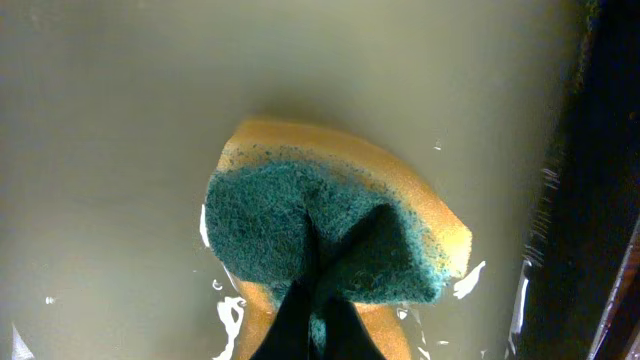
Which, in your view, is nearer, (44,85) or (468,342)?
(44,85)

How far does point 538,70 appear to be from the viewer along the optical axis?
93 mm

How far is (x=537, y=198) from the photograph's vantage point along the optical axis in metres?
0.107

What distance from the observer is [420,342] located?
116 millimetres

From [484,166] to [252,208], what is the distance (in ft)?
0.242

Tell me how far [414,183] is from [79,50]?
0.099 metres

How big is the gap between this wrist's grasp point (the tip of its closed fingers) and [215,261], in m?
0.036

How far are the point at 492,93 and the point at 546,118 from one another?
2.0 cm

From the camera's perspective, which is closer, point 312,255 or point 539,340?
point 312,255

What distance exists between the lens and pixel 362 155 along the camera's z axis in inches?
3.75

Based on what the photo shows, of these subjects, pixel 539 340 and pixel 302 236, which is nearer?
pixel 302 236

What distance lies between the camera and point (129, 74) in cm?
8.5

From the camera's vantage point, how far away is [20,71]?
0.270 ft

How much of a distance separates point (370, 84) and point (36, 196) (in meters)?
0.101

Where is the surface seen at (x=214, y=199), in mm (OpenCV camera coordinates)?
(-30, 5, 92)

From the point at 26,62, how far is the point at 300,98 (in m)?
0.070

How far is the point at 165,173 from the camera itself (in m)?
0.096

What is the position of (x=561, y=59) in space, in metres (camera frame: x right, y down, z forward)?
(0.068, -0.035, 0.092)

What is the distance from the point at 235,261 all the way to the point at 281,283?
1.5 cm

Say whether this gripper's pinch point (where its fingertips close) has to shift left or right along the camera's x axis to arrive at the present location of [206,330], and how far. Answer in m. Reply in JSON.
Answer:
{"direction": "left", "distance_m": 0.040}

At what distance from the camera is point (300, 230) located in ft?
0.301

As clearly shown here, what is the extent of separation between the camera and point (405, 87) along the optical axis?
0.304ft

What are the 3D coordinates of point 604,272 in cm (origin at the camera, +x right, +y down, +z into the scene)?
(9.9, 3.2, 11.3)

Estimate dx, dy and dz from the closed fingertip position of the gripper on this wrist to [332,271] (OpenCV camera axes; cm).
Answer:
(0.4, -0.9, -0.6)

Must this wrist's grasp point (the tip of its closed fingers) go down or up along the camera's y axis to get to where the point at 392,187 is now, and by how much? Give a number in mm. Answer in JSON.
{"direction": "up", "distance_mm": 32}
